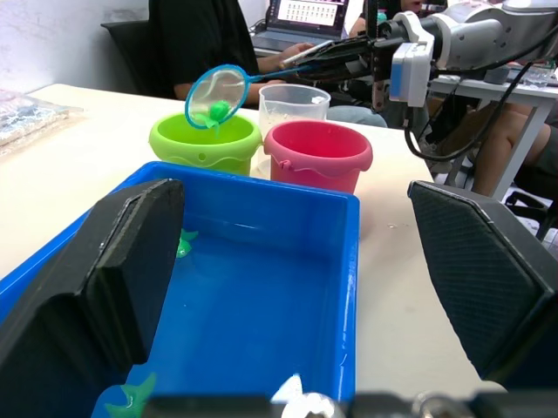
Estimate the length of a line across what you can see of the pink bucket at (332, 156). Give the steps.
True span ≈ 10.8 cm
Edges: (264, 145), (370, 163)
Span in pixels = sqrt((370 - 264)^2 + (163 - 145)^2) = 108 px
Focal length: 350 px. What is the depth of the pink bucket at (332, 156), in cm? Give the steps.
Distance from the camera = focal length * true span / span in pixels = 350 * 10.8 / 108 = 35.0 cm
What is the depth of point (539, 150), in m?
1.270
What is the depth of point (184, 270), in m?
0.292
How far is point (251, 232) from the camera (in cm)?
32.0
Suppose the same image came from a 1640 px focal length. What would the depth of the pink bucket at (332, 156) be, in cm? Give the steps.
Distance from the camera = focal length * true span / span in pixels = 1640 * 10.8 / 108 = 164.0 cm
